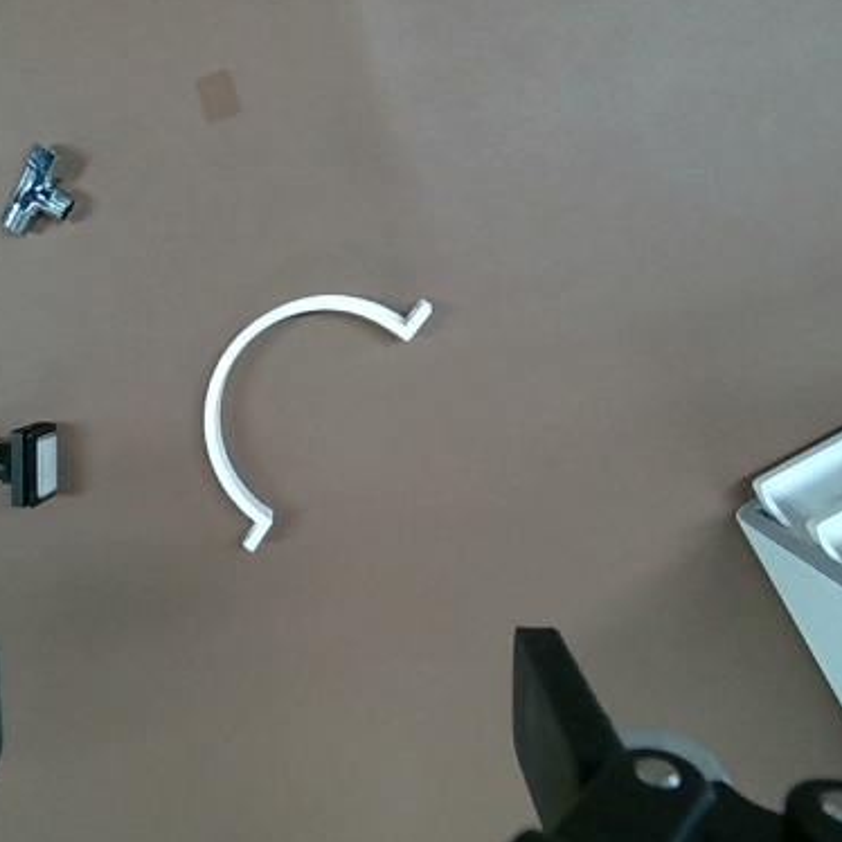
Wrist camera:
What lateral offset do the fingertips have to make up to be aligned with the small bolt seen at 840,804?

6.8 centimetres right

In the gripper's frame, what's the up/down move from the current aim to the white curved clip?

3.7 centimetres up

Measured only along the gripper's pointing direction, how far away from the fingertips is the white curved clip?

About 40.4 centimetres

How far left/right must the TCP travel to sit in line with the white curved clip?

2.9 centimetres right

